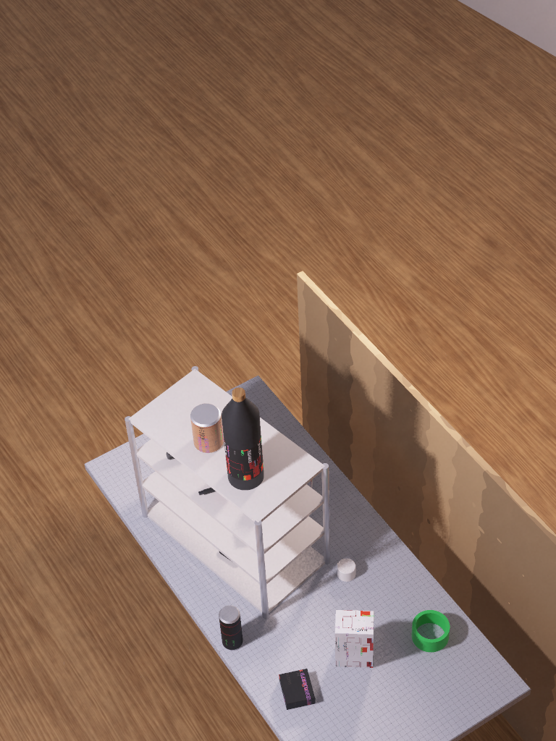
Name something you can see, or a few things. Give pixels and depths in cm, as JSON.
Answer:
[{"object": "box", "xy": [354, 638], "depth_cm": 352.2}, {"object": "bottle", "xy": [242, 441], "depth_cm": 334.8}]

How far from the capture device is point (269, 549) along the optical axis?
12.124 feet

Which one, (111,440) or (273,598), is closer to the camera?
(273,598)

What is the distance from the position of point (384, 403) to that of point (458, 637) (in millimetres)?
677

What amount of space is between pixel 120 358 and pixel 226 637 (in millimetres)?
1794

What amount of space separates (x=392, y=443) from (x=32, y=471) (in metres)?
1.432

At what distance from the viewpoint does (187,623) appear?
4.474 meters

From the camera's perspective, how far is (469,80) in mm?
6202

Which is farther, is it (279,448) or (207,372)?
(207,372)

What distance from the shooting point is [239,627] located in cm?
361.2

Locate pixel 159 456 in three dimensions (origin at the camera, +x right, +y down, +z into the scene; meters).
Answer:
(-0.305, 0.223, 3.736)

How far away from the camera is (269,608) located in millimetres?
3735

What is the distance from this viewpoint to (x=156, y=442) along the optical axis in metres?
3.601

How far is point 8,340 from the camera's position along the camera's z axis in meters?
5.295

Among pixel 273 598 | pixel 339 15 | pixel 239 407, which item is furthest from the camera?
pixel 339 15

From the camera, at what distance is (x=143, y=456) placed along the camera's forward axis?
147.18 inches

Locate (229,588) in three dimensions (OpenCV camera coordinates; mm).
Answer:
(-126, 571, 3793)

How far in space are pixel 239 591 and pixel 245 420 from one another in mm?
655
